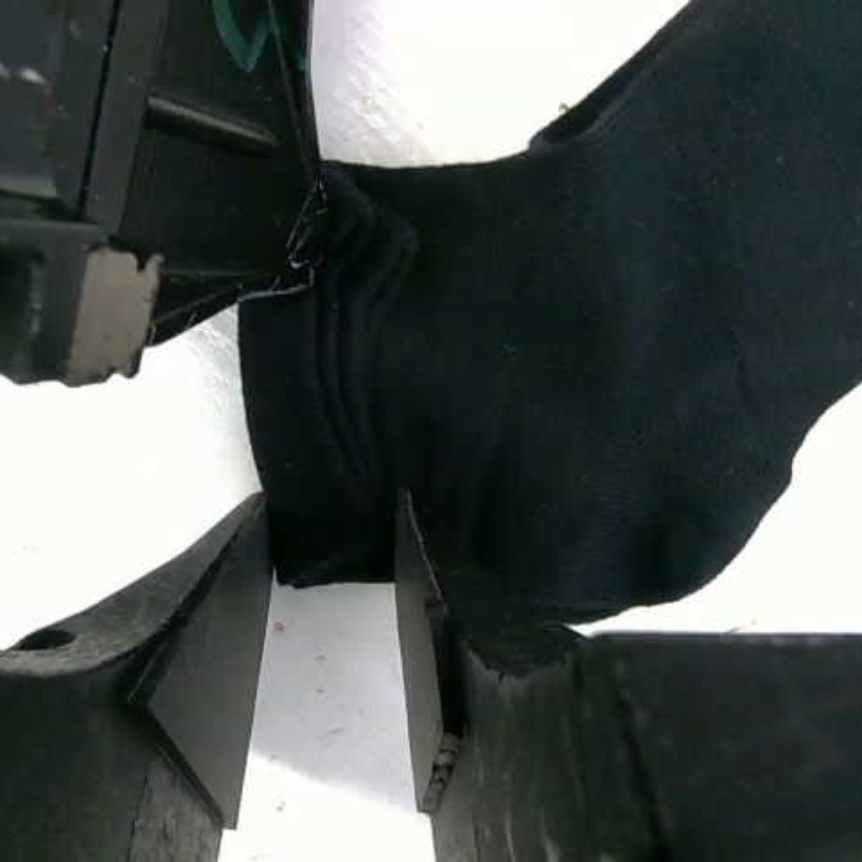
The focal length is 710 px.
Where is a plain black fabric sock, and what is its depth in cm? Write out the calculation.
Position in the image: (584, 340)
Edge pixels: (579, 105), (579, 618)
Apparent span = 618 - 105 = 513 px
Actual span ≈ 10.8 cm
Depth = focal length × actual span / apparent span = 710 × 10.8 / 513 = 14.9 cm
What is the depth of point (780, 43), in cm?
14.0
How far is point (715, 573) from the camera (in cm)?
14.5
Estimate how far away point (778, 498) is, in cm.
14.6
